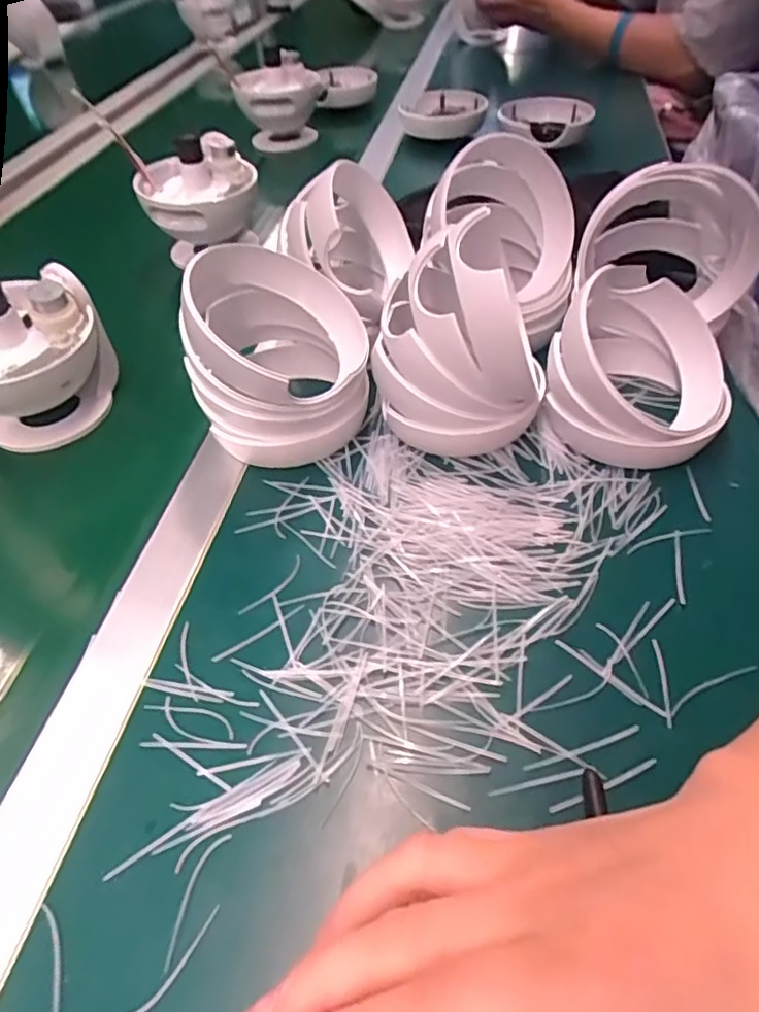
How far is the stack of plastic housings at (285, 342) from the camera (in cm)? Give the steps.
Edge pixels: (274, 251), (274, 468)
True span ≈ 14.5 cm
Apparent span = 468 - 251 = 217 px
Focal length ≈ 630 px
Depth = focal length · true span / apparent span = 630 · 14.5 / 217 = 42.1 cm
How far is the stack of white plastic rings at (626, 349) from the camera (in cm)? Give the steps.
Edge pixels: (637, 265), (637, 469)
True span ≈ 13.4 cm
Apparent span = 469 - 265 = 204 px
Depth = focal length · true span / apparent span = 630 · 13.4 / 204 = 41.4 cm
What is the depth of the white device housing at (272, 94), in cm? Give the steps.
Edge pixels: (276, 47), (276, 154)
True span ≈ 14.9 cm
Apparent span = 154 - 47 = 107 px
Depth = focal length · true span / apparent span = 630 · 14.9 / 107 = 87.7 cm
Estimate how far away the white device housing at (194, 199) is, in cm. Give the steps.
Edge pixels: (151, 221), (251, 163)
True span ≈ 11.6 cm
Apparent span = √((251 - 151)² + (221 - 163)²) = 116 px
Depth = focal length · true span / apparent span = 630 · 11.6 / 116 = 63.0 cm
